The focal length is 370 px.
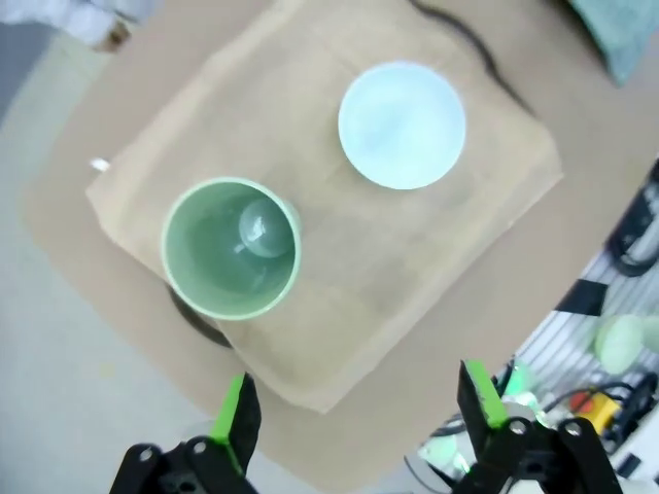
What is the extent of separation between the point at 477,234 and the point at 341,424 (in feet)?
0.886

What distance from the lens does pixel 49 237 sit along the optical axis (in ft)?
1.173

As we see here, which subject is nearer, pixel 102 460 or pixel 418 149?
pixel 418 149

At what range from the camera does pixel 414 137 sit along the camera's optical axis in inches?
12.34

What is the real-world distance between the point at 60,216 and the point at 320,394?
1.222 feet

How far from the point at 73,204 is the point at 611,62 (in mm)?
687

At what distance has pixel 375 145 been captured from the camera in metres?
0.313

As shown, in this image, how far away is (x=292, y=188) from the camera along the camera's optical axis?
0.360 metres

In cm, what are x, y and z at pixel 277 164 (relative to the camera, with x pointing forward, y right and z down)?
(35.5, -5.7, -10.2)

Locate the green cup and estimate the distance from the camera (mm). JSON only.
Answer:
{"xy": [232, 248], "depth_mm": 331}

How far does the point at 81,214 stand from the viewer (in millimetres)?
356

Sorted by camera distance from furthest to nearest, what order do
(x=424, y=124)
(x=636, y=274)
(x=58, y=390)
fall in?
(x=58, y=390) → (x=636, y=274) → (x=424, y=124)

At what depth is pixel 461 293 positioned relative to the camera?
1.305 ft

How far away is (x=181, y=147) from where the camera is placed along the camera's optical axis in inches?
13.62

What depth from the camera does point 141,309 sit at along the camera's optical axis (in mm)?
380

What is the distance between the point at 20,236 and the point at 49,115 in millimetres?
488

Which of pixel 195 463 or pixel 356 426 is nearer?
pixel 195 463

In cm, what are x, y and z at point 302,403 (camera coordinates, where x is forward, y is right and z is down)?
(40.1, -3.8, 15.4)
